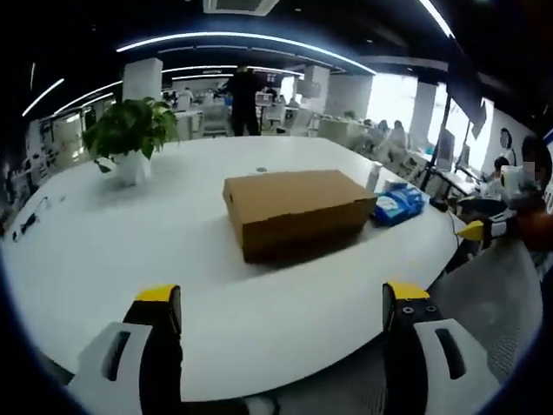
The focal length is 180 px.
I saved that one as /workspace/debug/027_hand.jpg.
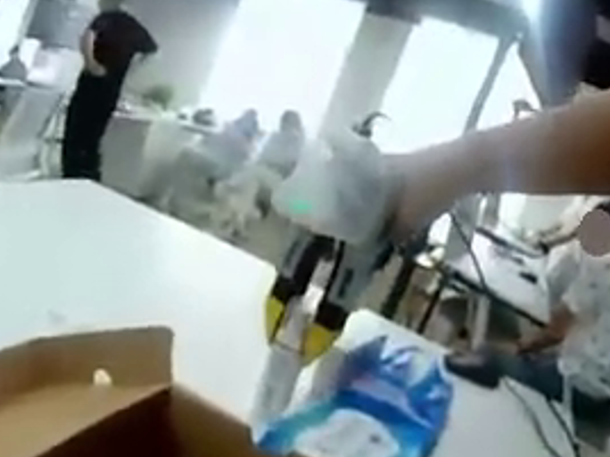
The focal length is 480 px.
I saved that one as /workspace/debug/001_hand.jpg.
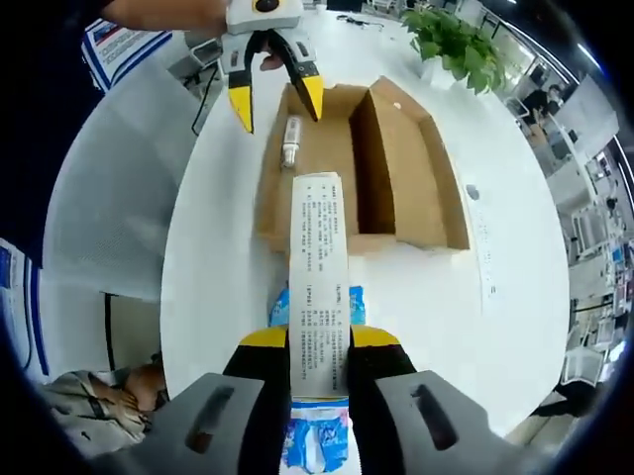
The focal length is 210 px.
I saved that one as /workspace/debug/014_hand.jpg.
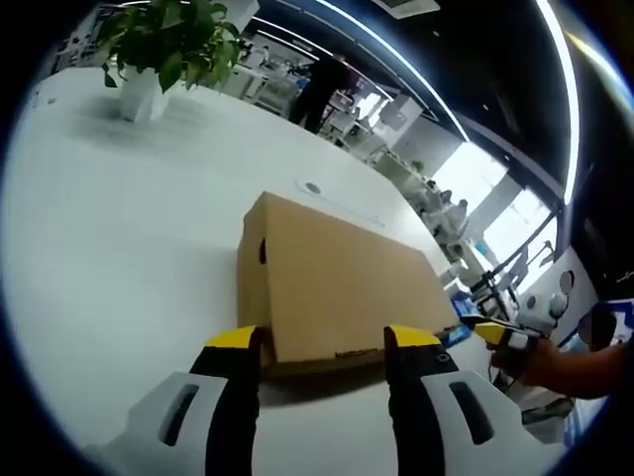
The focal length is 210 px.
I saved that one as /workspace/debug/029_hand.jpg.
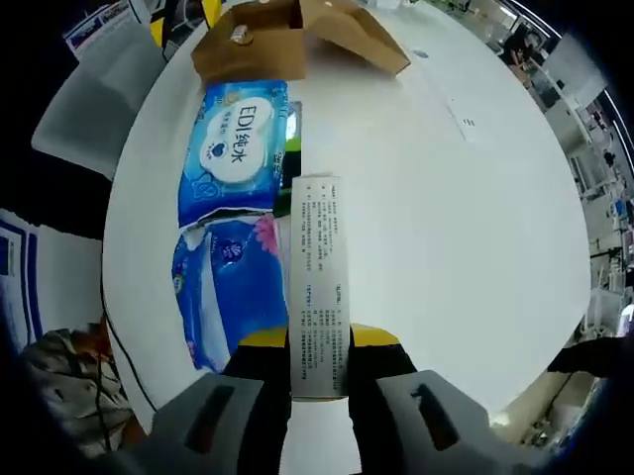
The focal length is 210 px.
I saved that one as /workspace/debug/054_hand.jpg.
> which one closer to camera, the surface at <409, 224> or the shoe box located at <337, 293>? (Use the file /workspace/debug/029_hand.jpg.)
The shoe box located at <337, 293>
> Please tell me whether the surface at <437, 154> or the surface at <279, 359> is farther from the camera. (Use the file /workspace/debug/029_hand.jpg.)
The surface at <437, 154>
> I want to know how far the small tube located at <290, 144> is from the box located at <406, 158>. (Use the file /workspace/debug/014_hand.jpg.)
0.19 metres
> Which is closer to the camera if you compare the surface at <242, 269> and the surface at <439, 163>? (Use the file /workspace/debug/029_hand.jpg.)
The surface at <242, 269>
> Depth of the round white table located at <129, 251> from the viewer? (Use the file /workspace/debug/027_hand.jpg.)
0.28 metres
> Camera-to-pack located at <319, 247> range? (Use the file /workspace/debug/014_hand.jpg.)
0.10 metres
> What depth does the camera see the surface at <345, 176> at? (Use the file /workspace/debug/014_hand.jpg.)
0.34 metres
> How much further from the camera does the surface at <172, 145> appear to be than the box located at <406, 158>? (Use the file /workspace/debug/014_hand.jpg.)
0.05 metres
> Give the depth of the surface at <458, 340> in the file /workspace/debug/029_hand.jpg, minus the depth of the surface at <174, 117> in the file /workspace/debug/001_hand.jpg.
-4.09 metres
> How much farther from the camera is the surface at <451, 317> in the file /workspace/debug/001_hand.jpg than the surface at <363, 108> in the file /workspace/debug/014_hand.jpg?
2.17 metres
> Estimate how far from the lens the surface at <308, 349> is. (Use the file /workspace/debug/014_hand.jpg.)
0.08 metres
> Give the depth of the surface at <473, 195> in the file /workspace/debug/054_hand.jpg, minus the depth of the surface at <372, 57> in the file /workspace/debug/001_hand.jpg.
-4.63 metres
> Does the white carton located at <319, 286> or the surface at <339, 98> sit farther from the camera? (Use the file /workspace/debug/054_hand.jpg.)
The surface at <339, 98>
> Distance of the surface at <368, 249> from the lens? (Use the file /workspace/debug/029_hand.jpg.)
0.23 metres
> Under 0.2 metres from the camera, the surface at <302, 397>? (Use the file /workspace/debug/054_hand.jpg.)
Yes
